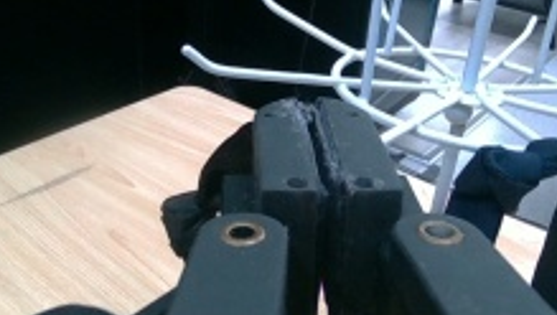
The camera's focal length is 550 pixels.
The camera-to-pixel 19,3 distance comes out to 1116 mm.
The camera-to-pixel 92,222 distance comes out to 437 mm.
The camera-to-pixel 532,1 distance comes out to 2809 mm.
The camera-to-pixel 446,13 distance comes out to 3352 mm.
